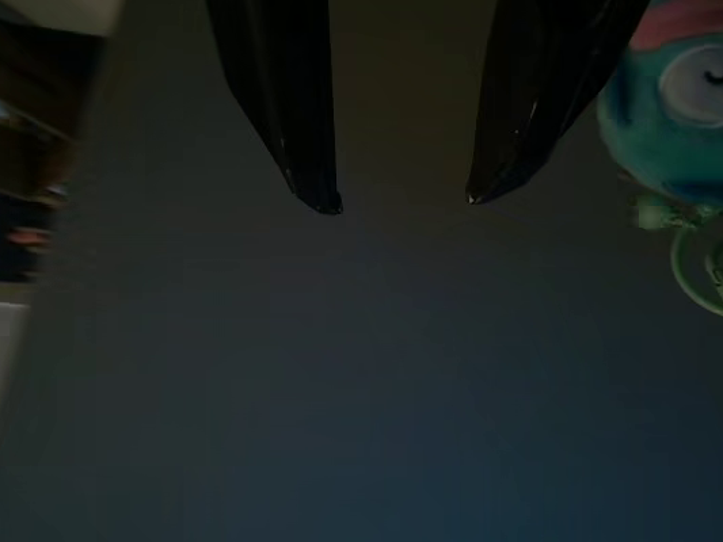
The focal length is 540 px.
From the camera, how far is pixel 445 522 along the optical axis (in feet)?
1.14

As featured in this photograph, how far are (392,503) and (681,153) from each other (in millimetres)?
265

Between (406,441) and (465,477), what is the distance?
1.83 inches

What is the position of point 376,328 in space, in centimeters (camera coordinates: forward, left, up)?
(39.9, -1.2, -4.2)

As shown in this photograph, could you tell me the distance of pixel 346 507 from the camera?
339mm

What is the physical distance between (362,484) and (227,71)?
0.32m

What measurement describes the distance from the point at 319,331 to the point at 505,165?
0.31 metres

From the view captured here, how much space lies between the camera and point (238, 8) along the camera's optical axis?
0.225 ft

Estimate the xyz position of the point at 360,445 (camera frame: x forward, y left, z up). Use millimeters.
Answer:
(359, 0, -115)

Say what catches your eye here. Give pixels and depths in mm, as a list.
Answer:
- plush [710,75]: 167 mm

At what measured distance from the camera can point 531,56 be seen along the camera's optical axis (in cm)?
7.8

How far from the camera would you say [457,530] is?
1.134ft

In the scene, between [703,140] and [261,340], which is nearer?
[703,140]

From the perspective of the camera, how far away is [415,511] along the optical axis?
346 millimetres

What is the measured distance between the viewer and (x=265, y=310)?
0.39 metres

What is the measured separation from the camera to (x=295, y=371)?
37.3 cm
